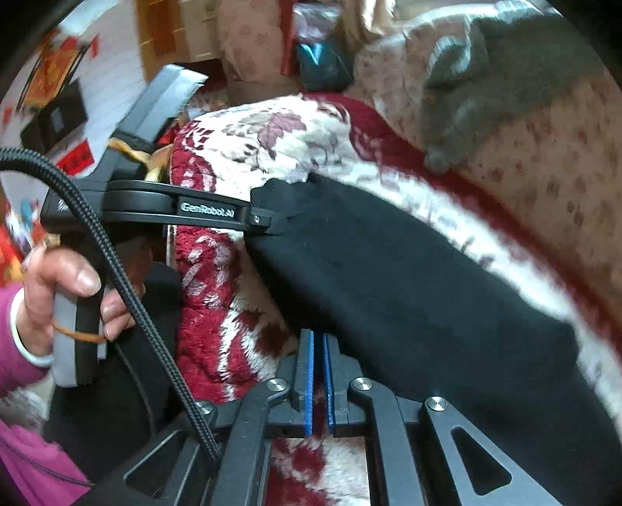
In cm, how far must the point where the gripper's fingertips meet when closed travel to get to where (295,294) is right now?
3.2

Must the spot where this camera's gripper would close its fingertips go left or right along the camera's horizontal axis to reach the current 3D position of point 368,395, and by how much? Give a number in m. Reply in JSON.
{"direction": "right", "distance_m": 0.018}

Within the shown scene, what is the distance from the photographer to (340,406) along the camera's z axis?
7.1cm

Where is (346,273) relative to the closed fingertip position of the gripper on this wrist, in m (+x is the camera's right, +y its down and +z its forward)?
(0.020, -0.038, 0.020)

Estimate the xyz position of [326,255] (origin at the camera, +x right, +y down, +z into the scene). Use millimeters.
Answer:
(10, -13, 163)

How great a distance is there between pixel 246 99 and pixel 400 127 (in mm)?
1119

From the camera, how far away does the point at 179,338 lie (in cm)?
18.5

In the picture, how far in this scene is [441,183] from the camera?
357mm

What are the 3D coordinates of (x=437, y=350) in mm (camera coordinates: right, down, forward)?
(66, 39, 110)

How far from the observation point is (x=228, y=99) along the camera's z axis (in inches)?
41.02

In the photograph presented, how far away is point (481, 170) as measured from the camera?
0.329 m

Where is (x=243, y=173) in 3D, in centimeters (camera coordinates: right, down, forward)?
(-12.8, -19.0, 40.5)

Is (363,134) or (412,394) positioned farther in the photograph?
(363,134)

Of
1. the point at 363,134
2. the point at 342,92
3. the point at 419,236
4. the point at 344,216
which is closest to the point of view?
the point at 419,236

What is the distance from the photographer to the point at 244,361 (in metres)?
0.150

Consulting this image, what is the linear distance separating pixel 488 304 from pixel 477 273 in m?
0.031

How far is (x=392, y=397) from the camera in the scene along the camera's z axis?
6.9cm

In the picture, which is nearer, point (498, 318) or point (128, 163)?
point (128, 163)

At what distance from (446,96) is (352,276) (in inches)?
19.39

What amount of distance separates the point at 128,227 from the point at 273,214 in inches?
4.33

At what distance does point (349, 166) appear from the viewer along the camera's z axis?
43.4 cm

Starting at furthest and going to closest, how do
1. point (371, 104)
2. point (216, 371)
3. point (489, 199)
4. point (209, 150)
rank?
point (371, 104) → point (209, 150) → point (489, 199) → point (216, 371)

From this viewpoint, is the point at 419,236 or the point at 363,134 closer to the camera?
the point at 419,236

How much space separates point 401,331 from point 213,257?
0.190 m

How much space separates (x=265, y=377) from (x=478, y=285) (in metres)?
0.156

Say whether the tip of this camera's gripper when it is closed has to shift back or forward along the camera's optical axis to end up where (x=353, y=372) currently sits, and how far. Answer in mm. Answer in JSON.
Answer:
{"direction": "back", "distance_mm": 41}

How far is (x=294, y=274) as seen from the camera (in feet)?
0.486
